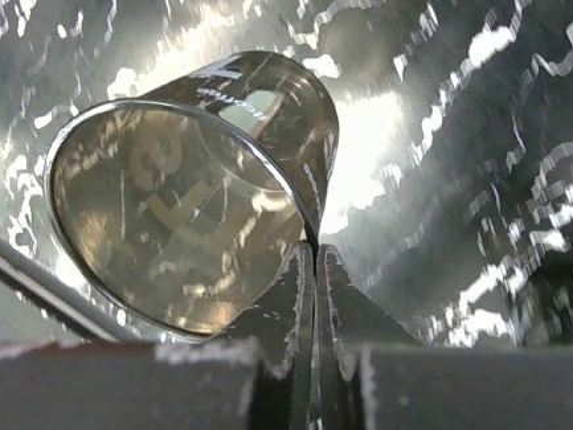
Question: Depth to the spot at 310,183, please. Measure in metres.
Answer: 0.149 metres or so.

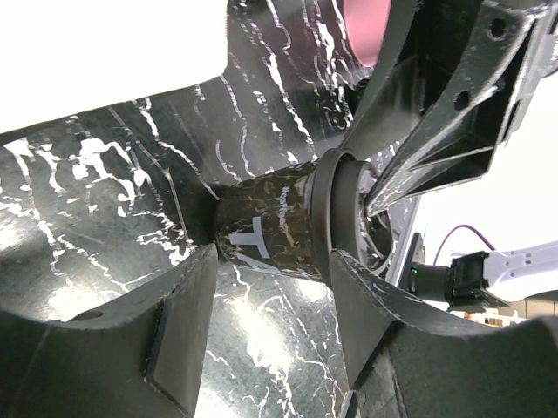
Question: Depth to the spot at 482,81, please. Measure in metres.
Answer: 0.156 metres or so.

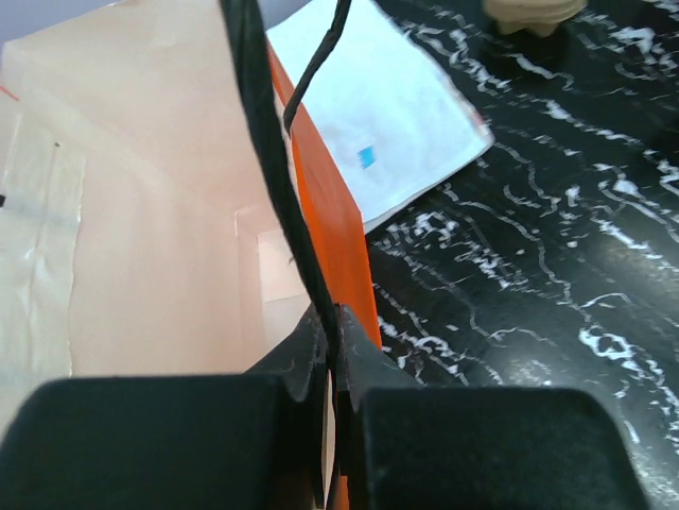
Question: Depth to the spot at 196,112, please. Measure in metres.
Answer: 0.230 metres or so.

